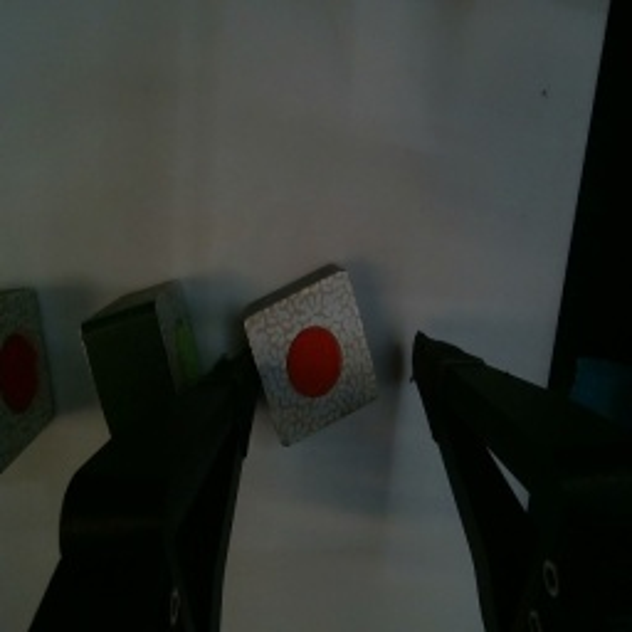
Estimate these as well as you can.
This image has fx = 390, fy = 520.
- more remote of pixel (492, 107) and pixel (75, 512): Pixel (492, 107)
- the board located at (371, 151) to pixel (450, 193) dist: 35 mm
- the board located at (371, 151) depth from viewpoint: 147 mm
- lens-to-pixel (532, 588) distance: 82 mm
- pixel (502, 290) depth (from camera): 162 mm
